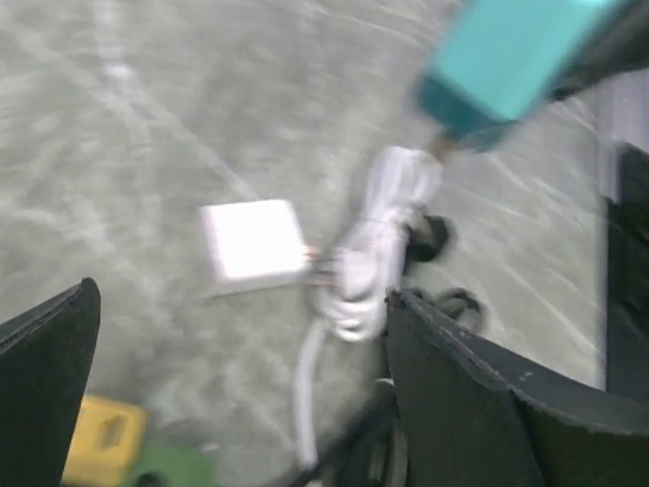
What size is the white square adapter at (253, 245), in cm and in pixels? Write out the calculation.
Physical size ≈ 6.2 cm
Opposite edges: (207, 251), (303, 239)
Size in pixels = sqrt((303 - 207)^2 + (251 - 239)^2) = 97 px
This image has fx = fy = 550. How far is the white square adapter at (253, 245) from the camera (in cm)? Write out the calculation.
Distance from the camera = focal length * physical size / size in pixels = 550 * 6.2 / 97 = 35.2 cm
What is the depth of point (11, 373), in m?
0.098
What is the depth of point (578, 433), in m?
0.059
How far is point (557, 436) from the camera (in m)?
0.063
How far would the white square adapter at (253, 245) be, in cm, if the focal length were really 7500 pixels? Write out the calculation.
Distance from the camera = focal length * physical size / size in pixels = 7500 * 6.2 / 97 = 479.4 cm
